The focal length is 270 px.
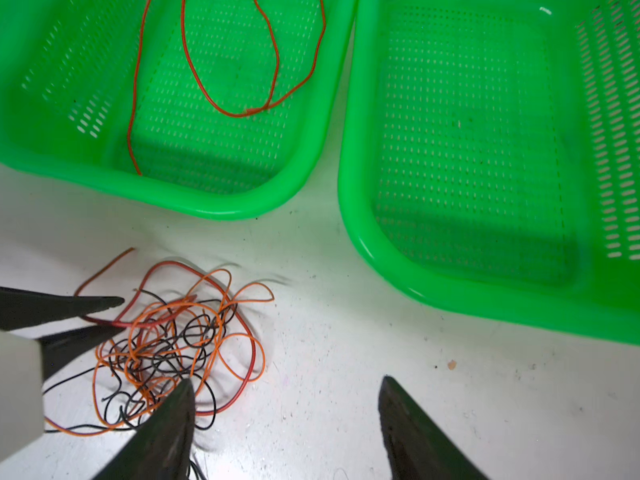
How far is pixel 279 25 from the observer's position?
0.313 metres

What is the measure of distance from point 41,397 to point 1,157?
19.0 centimetres

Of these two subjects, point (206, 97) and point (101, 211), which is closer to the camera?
point (101, 211)

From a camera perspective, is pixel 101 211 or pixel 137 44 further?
pixel 137 44

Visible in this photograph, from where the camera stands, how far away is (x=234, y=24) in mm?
310

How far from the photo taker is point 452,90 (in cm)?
30.2

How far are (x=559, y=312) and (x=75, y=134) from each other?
38.6cm

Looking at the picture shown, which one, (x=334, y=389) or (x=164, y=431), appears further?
(x=334, y=389)

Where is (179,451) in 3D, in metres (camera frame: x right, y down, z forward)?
(-0.042, 0.058, 0.074)

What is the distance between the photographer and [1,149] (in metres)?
0.158

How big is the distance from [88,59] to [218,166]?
0.155 metres

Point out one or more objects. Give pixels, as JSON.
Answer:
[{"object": "red-brown cable", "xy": [247, 113]}, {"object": "red cable", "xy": [113, 323]}]

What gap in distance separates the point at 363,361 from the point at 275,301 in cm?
8.9

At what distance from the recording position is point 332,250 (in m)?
0.257

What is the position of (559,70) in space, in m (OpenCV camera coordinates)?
(0.243, -0.164, 0.315)

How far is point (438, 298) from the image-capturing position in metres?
0.150

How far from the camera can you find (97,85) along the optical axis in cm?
24.3

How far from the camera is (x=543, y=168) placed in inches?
11.29
